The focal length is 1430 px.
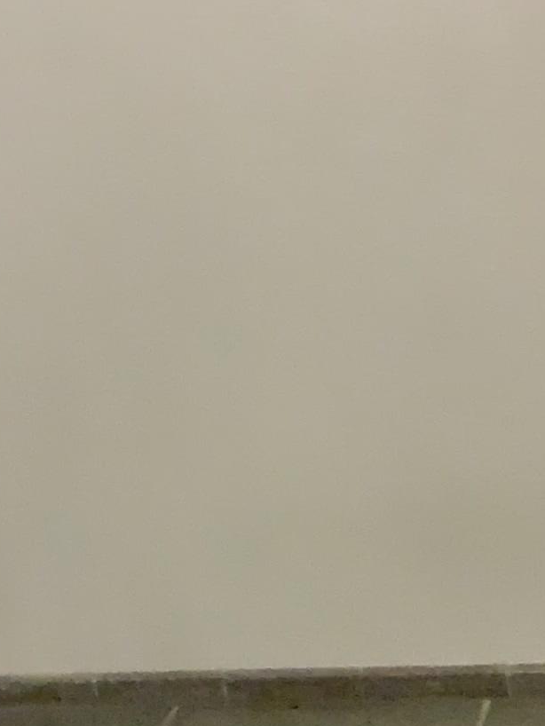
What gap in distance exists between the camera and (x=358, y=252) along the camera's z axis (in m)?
2.63

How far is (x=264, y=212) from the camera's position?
2662mm

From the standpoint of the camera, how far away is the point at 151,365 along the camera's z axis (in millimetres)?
2838

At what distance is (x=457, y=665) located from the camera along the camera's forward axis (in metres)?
2.82

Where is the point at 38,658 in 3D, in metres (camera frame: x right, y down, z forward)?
(-0.52, 0.66, 3.14)

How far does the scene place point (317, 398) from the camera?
2.75 m

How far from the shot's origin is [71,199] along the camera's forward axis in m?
2.78

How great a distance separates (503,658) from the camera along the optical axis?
2786 millimetres

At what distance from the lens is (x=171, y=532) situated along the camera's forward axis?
116 inches

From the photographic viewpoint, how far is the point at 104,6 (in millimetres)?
2629

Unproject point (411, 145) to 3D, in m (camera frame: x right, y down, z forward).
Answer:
(0.24, -0.38, 2.53)

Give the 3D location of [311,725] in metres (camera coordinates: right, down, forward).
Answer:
(0.08, 0.72, 2.82)
